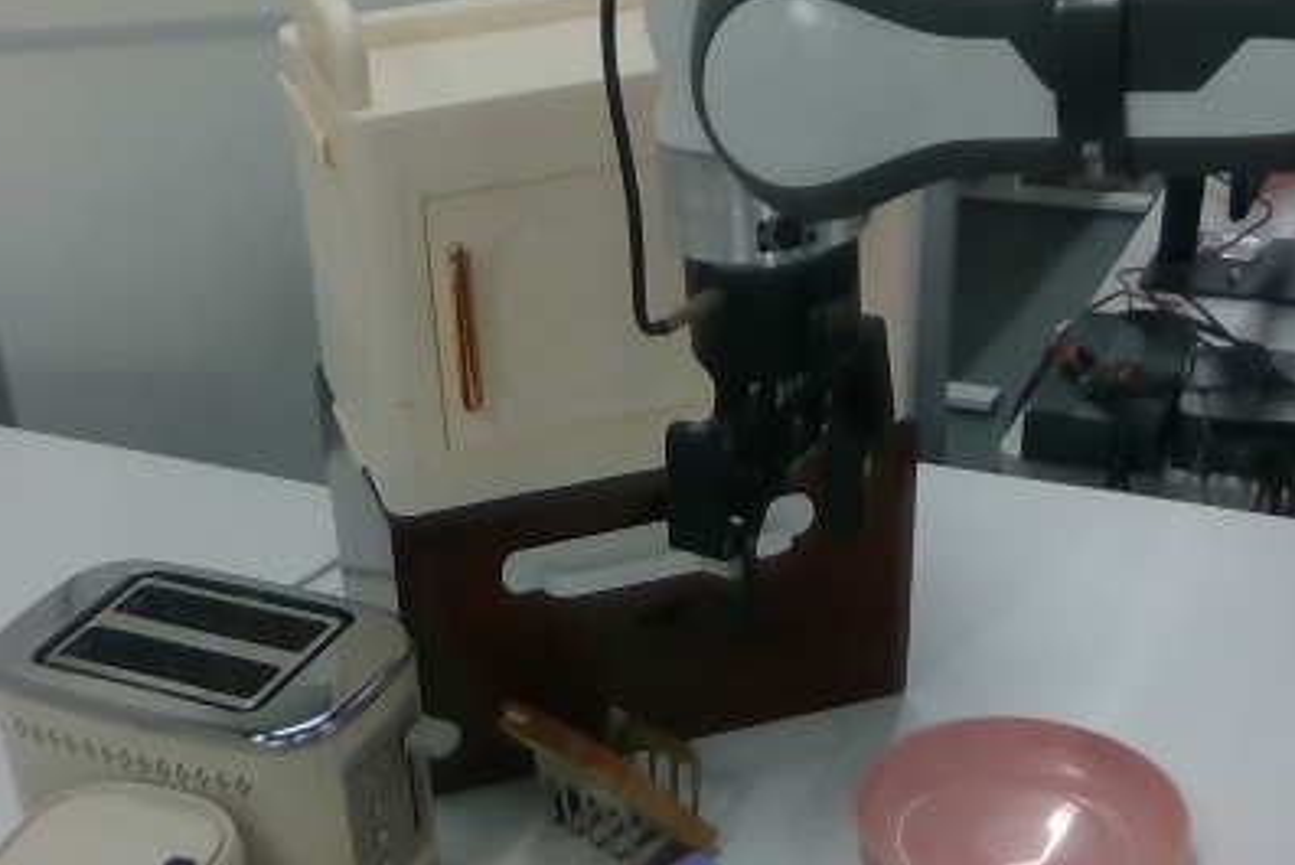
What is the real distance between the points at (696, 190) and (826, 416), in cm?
14.2
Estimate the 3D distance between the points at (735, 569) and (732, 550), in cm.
1.1
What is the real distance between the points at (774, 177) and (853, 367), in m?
0.251
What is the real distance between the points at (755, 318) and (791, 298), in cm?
1.7
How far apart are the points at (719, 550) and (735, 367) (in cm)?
7.9
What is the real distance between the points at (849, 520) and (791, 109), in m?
0.329
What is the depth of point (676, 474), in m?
0.869
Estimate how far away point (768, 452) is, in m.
0.885
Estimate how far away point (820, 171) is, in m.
0.684
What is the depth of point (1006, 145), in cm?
65.0
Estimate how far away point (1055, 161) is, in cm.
64.7
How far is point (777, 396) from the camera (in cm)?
87.8
